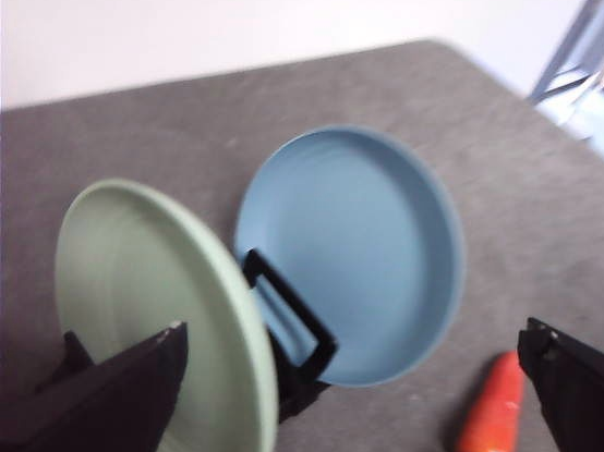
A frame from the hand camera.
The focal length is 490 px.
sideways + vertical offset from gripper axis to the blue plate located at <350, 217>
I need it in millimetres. 5 to the left / 52 down
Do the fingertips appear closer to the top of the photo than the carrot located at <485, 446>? yes
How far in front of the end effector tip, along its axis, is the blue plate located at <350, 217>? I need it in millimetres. 261
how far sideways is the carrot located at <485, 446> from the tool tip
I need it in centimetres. 1.4 to the right
